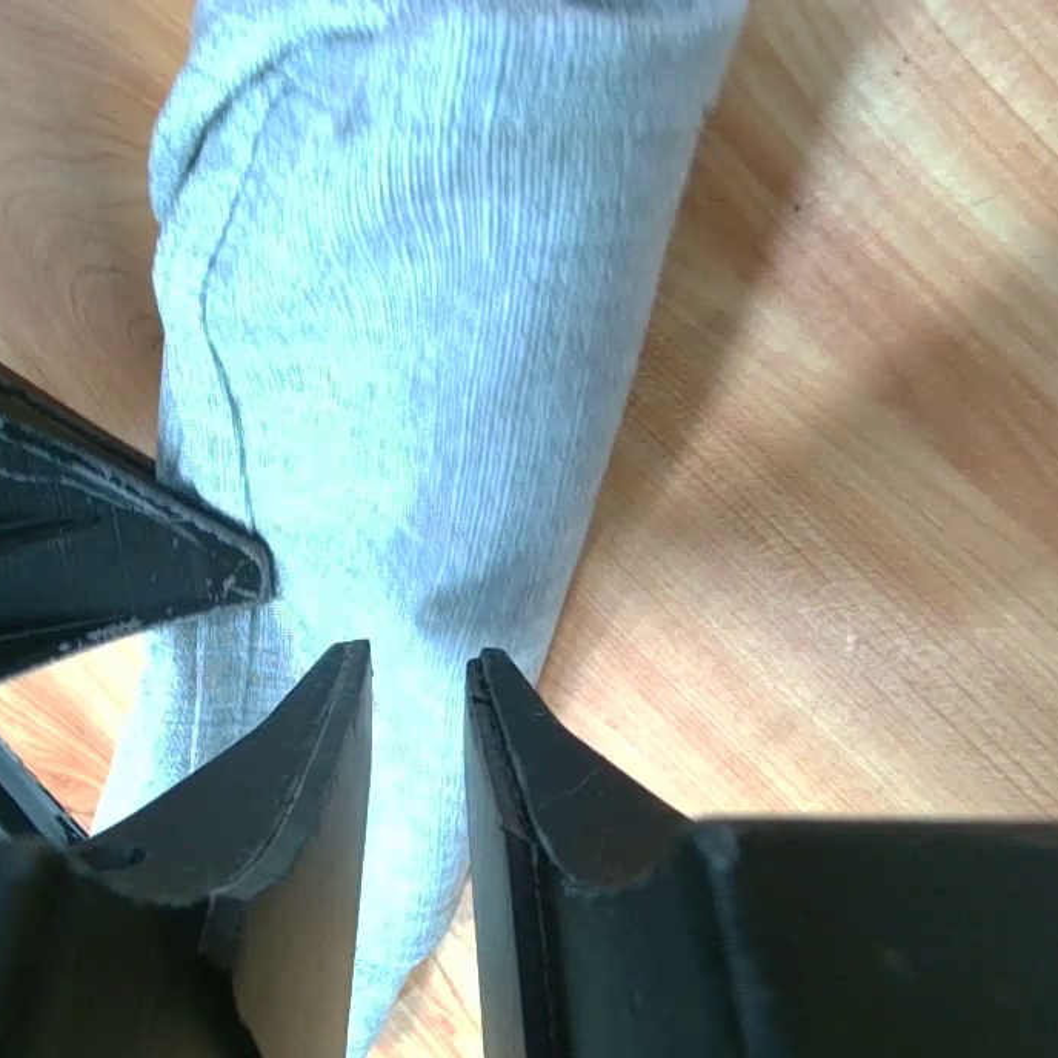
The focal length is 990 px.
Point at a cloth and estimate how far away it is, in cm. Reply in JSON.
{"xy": [419, 159], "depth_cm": 12.7}
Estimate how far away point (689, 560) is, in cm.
16.0
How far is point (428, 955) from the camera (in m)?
0.242
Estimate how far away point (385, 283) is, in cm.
13.9
